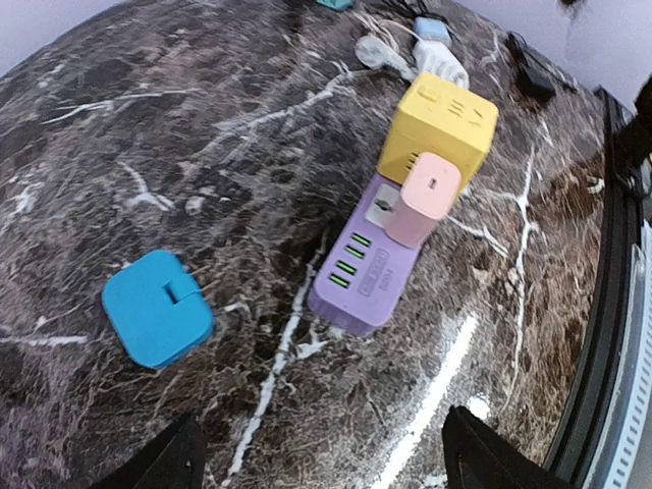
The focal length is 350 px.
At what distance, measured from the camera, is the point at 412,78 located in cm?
34.0

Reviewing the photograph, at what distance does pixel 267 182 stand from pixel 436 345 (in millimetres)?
171

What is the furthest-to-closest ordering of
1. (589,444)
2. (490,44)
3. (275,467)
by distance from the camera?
(490,44) → (589,444) → (275,467)

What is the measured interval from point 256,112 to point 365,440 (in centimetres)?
27.2

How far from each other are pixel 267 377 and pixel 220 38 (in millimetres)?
356

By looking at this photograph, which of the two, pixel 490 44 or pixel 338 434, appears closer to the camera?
pixel 338 434

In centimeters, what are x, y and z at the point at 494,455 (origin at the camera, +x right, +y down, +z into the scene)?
(3.9, 4.7, 6.1)

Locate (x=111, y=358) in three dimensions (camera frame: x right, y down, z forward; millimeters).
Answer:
(-131, 71, 188)

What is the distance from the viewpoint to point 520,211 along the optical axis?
0.950ft

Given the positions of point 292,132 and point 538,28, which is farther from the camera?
point 538,28

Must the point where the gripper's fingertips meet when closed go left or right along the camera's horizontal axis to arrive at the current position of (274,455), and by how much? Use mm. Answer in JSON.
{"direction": "left", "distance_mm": 28}

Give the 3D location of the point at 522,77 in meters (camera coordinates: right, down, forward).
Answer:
(0.281, -0.231, 0.385)

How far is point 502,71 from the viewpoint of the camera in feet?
1.335

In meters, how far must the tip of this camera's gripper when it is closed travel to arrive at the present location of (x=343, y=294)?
0.109

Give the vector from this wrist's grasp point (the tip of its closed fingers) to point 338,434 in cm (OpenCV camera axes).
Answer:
(1.0, 6.0, 9.8)

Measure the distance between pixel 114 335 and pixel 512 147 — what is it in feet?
1.327

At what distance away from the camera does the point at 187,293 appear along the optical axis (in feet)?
0.655

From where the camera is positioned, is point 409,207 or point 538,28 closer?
point 409,207

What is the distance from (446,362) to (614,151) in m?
0.440

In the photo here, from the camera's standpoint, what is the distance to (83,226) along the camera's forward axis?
22.2 cm

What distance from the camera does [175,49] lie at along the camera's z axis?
0.324 m

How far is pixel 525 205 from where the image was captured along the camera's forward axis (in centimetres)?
29.4

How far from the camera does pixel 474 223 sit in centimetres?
27.4

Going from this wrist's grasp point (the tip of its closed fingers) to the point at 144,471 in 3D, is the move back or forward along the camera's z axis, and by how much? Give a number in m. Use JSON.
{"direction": "back", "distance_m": 0.034}

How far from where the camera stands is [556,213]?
0.299 meters

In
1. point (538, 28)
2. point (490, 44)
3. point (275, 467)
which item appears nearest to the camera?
point (275, 467)
